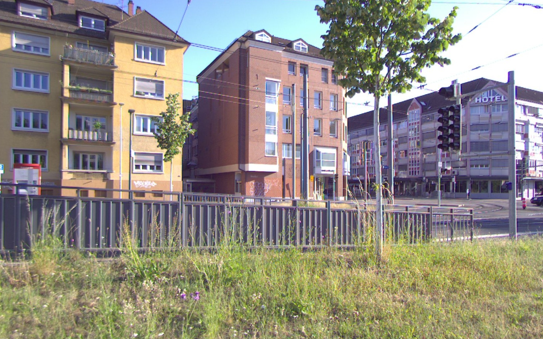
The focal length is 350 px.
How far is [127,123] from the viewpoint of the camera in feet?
105

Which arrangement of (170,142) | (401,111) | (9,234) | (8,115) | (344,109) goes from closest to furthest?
(9,234) → (170,142) → (8,115) → (344,109) → (401,111)

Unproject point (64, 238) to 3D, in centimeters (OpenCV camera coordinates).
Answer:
(-274, 87, 461)

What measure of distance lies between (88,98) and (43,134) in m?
5.27

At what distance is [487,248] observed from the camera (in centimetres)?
737

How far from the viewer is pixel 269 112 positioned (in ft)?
134

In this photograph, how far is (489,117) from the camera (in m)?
62.3

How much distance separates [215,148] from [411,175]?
46.8 m

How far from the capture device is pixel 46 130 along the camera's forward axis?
3102 cm

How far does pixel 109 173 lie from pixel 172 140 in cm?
1600

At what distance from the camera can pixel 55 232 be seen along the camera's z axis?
4.72 metres

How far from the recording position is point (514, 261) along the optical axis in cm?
623

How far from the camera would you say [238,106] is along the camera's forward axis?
3885cm

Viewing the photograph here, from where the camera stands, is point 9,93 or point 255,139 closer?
point 9,93

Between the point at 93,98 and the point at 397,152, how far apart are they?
65.2 meters

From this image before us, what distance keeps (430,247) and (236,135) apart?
108 feet

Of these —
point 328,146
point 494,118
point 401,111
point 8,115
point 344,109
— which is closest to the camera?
point 8,115

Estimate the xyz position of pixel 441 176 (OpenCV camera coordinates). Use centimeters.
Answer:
(3190, 138, 6726)

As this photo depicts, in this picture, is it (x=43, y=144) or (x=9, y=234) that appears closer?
(x=9, y=234)

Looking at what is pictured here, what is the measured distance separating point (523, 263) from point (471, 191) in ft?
213

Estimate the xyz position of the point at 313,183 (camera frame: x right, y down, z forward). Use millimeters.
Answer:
(5141, 1700, 43446)

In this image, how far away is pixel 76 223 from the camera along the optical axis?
4.75m

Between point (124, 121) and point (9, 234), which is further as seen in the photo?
point (124, 121)
